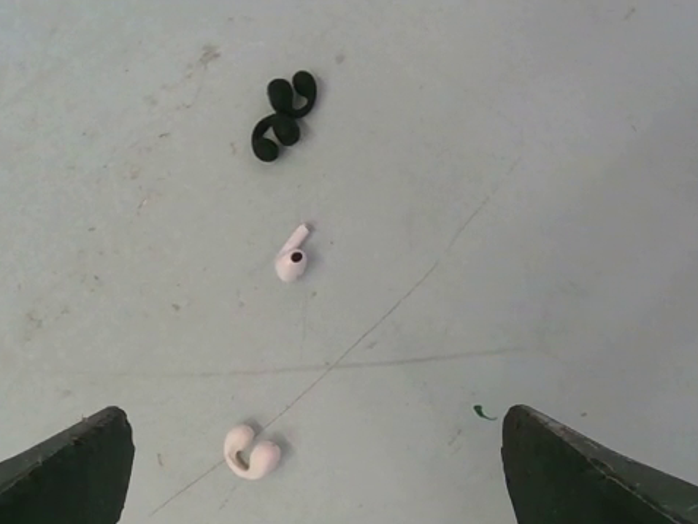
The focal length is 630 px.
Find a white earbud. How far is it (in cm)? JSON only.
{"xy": [257, 466], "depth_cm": 29.8}
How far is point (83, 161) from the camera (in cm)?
32.9
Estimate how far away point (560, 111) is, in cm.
33.9
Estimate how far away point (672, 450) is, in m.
0.312
